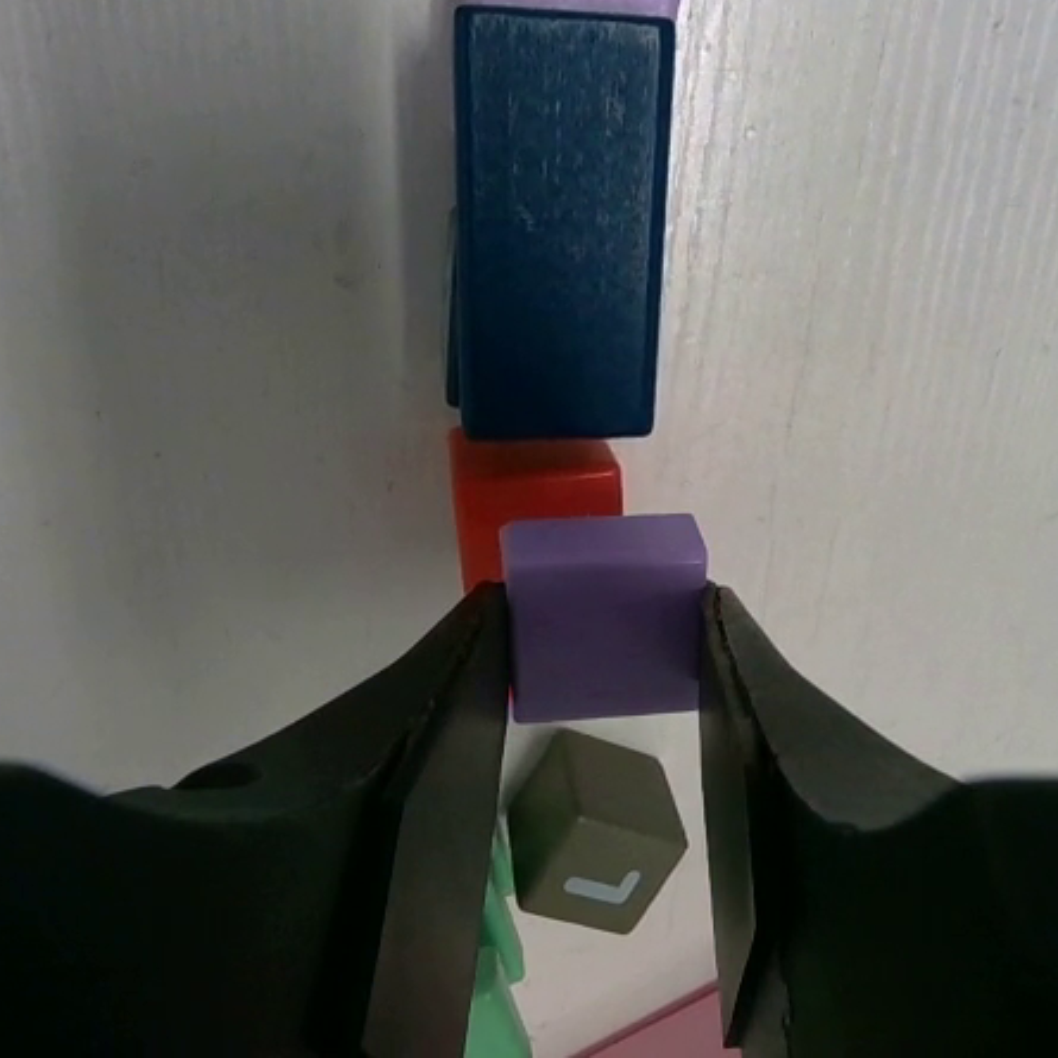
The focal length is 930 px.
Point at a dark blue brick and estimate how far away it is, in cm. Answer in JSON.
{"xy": [564, 93], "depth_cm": 12.5}
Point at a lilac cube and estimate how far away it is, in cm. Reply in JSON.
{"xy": [607, 593], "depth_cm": 13.9}
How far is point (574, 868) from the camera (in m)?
0.20
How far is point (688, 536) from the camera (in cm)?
14.3
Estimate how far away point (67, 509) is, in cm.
17.6
